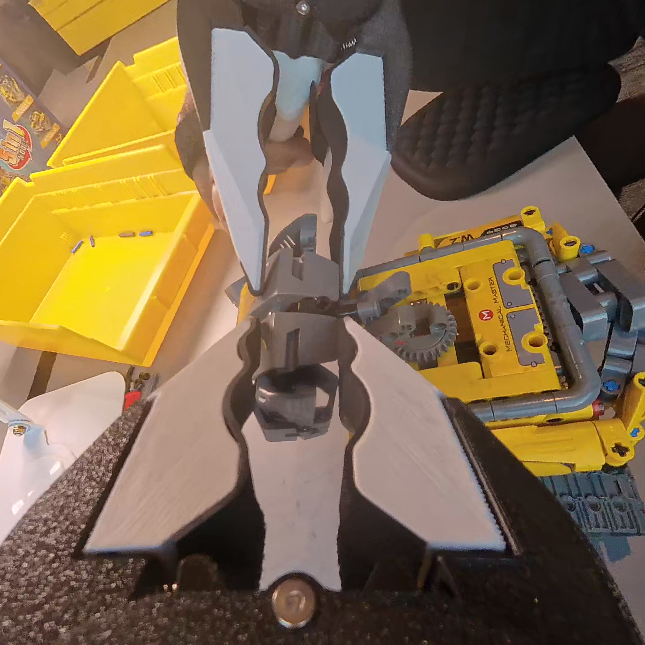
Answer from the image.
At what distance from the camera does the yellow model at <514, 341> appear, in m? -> 0.149 meters
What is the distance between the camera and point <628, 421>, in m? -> 0.136 meters
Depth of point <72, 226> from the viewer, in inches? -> 21.7 inches
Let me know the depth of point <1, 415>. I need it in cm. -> 35.6 centimeters
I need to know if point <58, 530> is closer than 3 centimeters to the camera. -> no
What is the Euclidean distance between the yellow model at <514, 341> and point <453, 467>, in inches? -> 3.5 inches
